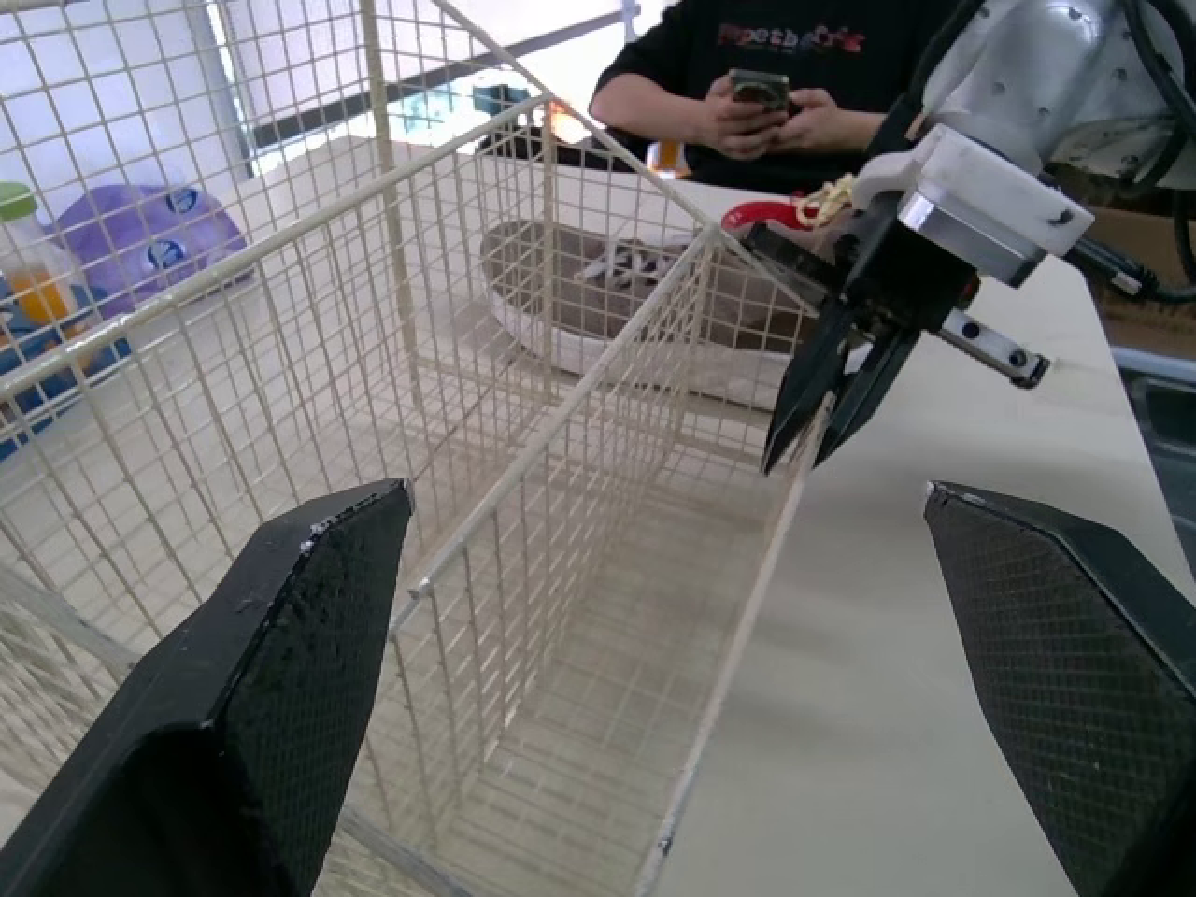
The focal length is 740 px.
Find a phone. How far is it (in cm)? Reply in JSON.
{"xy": [767, 88], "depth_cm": 86.2}
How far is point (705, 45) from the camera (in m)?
1.01
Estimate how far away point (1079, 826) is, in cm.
6.9
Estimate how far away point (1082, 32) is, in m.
0.24
